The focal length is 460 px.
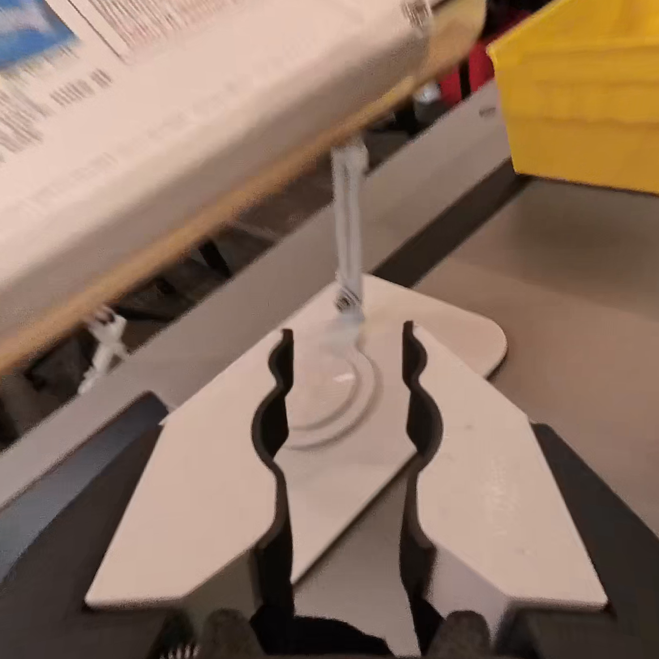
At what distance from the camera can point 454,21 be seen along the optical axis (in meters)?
0.223

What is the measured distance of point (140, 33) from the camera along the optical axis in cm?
18.4

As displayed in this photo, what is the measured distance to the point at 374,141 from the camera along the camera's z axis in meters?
2.564

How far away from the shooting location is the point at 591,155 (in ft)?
1.183

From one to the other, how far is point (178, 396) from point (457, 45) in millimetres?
290

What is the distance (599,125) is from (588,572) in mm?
370

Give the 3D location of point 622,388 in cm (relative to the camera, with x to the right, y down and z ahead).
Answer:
(15.7, 3.3, 23.5)

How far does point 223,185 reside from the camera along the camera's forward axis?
0.170 meters

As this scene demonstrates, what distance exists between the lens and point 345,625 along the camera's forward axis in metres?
0.194

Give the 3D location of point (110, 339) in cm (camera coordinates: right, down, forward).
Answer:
(-65.0, 4.3, 139.7)

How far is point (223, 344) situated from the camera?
393 millimetres

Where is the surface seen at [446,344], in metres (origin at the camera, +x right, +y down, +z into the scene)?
(0.078, 0.012, 0.299)

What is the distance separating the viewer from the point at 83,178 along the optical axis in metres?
0.162

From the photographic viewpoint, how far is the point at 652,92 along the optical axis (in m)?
0.300
